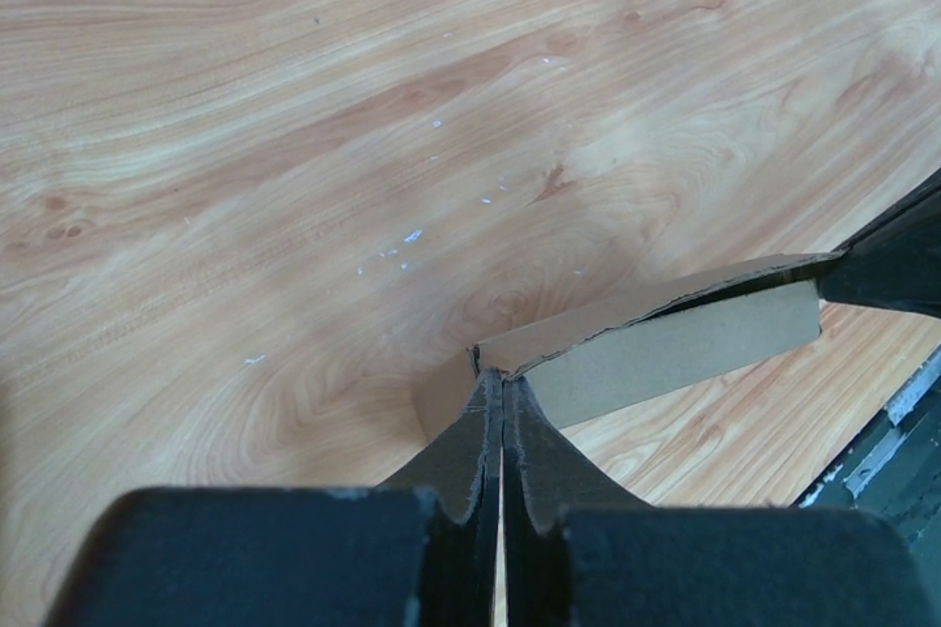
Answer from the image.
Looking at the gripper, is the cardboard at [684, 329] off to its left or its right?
right
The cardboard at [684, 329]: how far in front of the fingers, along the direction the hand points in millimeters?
26
